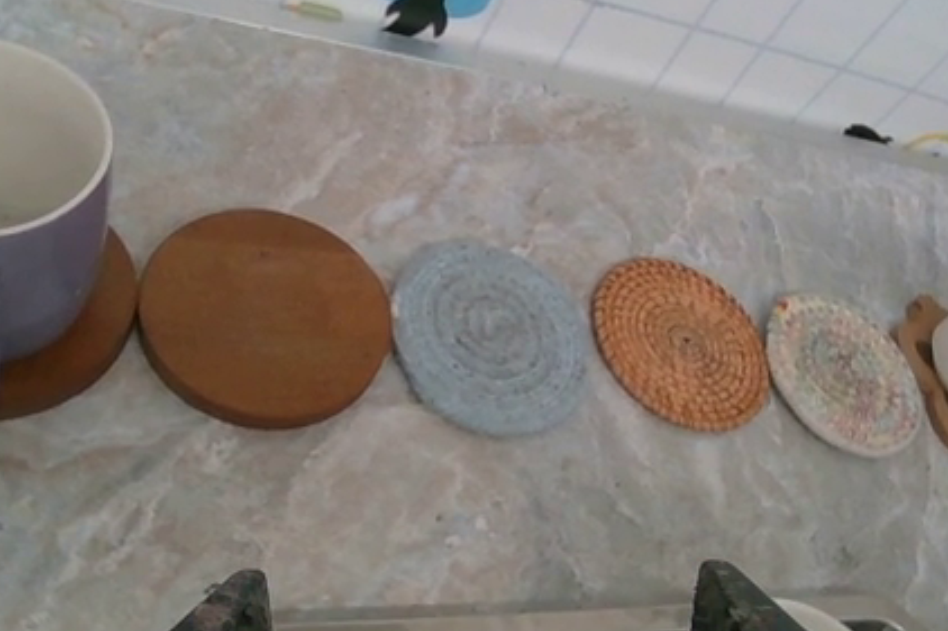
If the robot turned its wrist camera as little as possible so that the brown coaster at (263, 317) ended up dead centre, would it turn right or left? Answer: Left.
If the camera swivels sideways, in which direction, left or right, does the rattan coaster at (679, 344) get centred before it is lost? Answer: Right.
